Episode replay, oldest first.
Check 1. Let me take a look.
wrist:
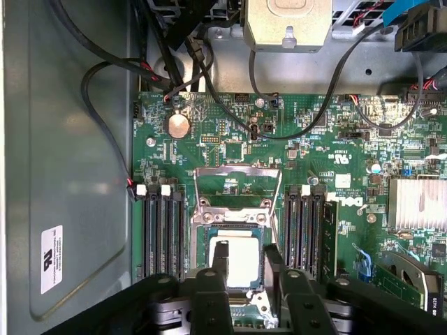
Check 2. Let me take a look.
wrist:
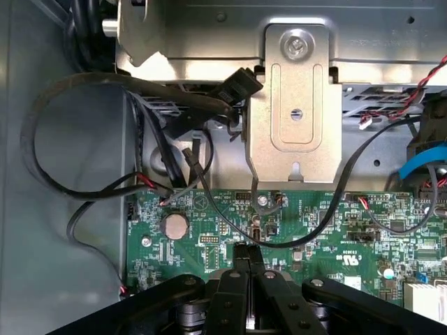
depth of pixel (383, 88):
15 centimetres
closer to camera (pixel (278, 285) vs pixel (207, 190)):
pixel (278, 285)
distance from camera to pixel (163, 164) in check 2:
24 centimetres
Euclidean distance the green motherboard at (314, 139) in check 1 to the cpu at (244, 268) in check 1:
13 centimetres
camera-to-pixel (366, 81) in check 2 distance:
15 centimetres
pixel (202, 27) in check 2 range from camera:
15 centimetres
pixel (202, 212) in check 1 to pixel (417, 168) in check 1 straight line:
19 centimetres
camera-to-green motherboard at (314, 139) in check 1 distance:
24 centimetres
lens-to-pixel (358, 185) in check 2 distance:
24 centimetres
